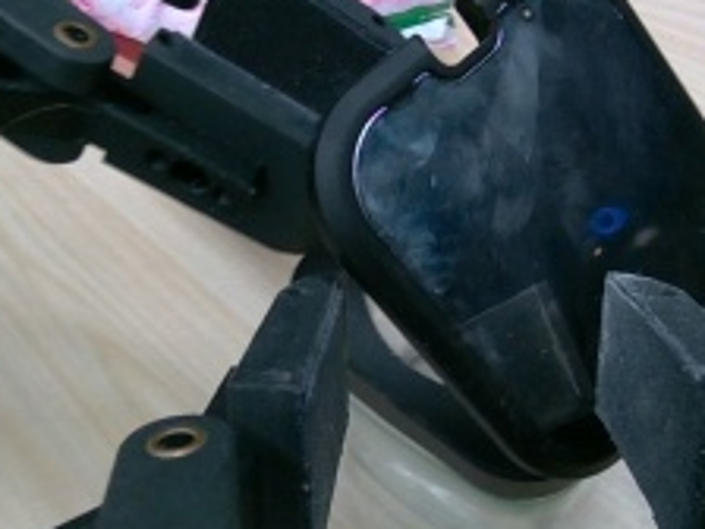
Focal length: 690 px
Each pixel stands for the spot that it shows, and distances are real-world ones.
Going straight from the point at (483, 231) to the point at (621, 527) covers 11.7 cm.
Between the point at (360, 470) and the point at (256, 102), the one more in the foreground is the point at (256, 102).
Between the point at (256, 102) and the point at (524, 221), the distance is 5.1 cm.
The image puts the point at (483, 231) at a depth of 12.0 cm.
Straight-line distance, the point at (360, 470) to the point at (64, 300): 12.9 cm.
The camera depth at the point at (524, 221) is 12.3 cm.
